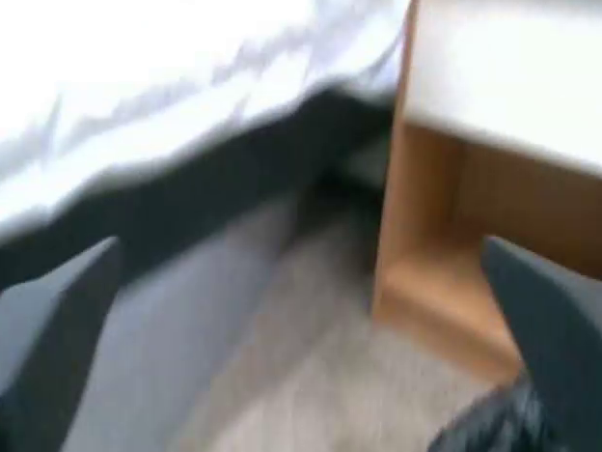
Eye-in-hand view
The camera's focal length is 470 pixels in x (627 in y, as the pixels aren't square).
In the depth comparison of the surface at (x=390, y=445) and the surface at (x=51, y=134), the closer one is the surface at (x=51, y=134).
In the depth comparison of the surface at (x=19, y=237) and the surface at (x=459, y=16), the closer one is the surface at (x=19, y=237).
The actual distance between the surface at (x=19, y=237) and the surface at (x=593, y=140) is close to 57.6 cm.
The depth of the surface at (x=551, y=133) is 57.0 cm.
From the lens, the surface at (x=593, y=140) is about 54.7 cm away.
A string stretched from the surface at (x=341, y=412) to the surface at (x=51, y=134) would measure 46.0 cm.
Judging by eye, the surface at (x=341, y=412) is 62.7 cm from the camera.
